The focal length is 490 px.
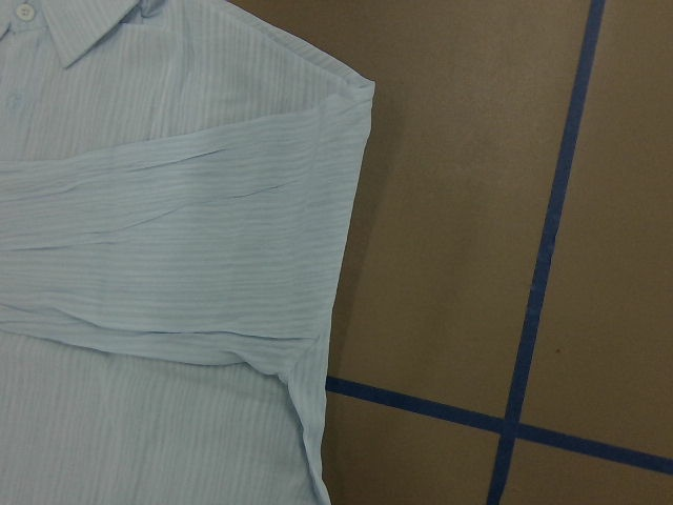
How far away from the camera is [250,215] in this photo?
13.43 inches

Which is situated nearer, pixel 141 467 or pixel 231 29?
pixel 141 467

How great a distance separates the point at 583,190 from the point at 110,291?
33.4 centimetres

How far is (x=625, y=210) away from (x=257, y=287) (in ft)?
0.85

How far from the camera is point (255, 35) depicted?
1.168 feet

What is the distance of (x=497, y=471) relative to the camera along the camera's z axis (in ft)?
1.05

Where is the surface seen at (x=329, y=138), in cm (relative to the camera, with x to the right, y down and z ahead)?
(-0.6, -7.7, 33.3)

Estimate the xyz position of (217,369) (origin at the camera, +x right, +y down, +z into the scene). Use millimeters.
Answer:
(-82, 81, 330)

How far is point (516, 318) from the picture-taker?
32.9 centimetres

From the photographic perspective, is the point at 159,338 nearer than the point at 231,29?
Yes

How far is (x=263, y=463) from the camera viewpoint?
322mm

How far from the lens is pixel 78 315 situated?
333 mm

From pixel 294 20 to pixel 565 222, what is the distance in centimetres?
24.2

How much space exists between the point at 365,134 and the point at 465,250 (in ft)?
0.35

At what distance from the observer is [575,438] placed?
1.048 ft

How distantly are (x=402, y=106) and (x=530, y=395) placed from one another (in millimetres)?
217

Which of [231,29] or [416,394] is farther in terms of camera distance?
[231,29]

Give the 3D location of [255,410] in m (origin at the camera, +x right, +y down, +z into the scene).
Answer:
(-0.055, 0.107, 0.326)

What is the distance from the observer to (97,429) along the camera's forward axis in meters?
0.33

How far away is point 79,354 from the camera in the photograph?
1.090ft
